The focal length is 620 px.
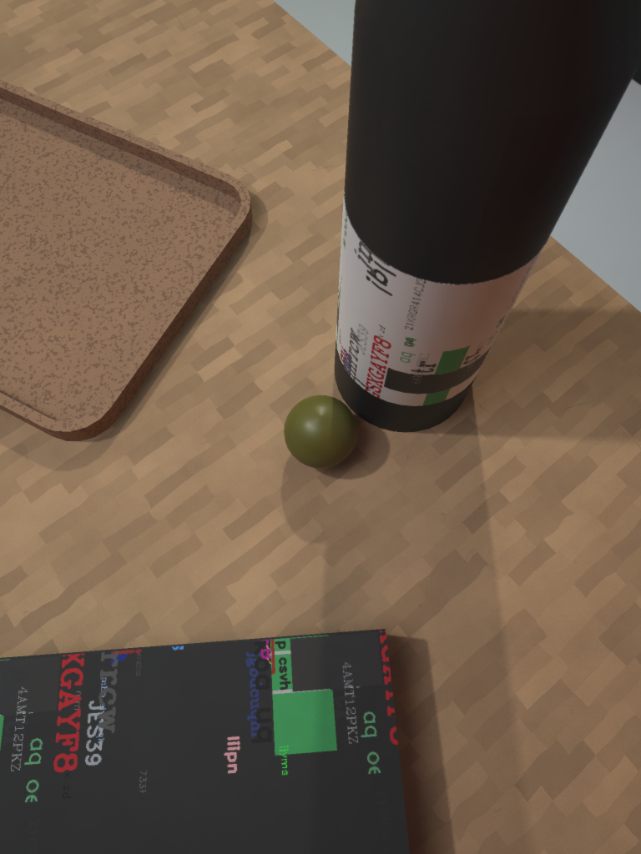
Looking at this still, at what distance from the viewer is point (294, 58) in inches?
20.13

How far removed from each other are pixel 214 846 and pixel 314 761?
55mm

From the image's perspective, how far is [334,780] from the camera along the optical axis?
11.13 inches

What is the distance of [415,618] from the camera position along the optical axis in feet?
1.127

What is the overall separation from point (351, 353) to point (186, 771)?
21.7 cm

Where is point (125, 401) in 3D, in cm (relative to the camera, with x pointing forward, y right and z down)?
(38.7, -12.2, -1.6)

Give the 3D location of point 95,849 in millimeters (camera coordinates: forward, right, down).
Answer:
(272, -99, 185)

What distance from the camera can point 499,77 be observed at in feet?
0.541

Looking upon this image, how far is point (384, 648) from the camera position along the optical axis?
0.304 meters

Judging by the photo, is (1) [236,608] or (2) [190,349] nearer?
(1) [236,608]

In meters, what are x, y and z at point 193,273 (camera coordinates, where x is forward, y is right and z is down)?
(0.426, -0.087, -0.106)

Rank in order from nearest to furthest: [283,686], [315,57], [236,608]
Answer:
[283,686] → [236,608] → [315,57]

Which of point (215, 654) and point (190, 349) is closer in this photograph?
point (215, 654)

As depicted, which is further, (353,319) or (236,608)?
(236,608)

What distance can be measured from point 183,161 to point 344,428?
24.5 centimetres

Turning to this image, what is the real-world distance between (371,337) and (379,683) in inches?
6.56

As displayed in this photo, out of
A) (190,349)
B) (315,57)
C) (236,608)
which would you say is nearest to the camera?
(236,608)

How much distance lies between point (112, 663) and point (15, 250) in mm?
294

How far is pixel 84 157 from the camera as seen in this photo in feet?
1.527

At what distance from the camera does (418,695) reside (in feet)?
1.078

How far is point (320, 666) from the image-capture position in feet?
0.988

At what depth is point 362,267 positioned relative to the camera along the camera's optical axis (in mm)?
262

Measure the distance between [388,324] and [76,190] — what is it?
0.299m
